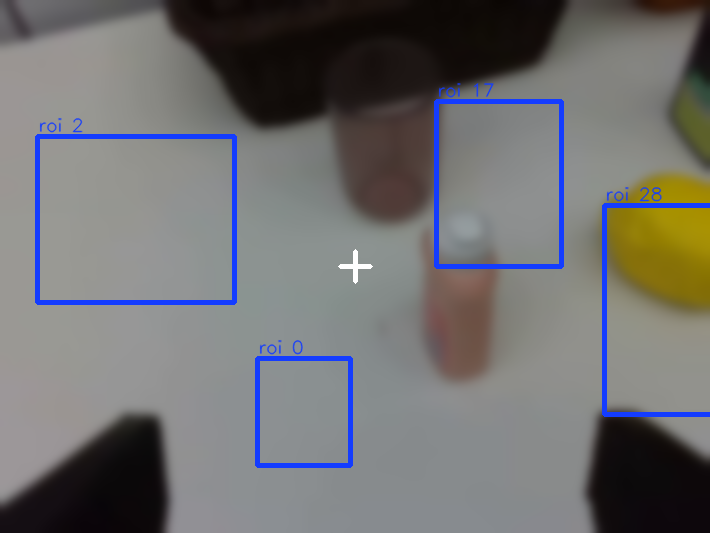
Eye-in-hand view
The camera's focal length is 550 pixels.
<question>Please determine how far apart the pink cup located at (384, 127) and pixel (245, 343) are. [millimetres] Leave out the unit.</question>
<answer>160</answer>
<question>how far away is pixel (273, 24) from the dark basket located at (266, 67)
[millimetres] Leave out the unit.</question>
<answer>37</answer>
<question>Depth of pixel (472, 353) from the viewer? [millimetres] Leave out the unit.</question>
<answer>305</answer>
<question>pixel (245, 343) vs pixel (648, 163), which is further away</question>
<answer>pixel (648, 163)</answer>
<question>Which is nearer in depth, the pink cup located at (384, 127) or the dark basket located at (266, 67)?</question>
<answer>pink cup</answer>
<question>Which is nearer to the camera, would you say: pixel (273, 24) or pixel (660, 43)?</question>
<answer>pixel (273, 24)</answer>
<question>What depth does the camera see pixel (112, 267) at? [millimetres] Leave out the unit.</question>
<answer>386</answer>
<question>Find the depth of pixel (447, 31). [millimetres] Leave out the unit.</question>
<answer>429</answer>
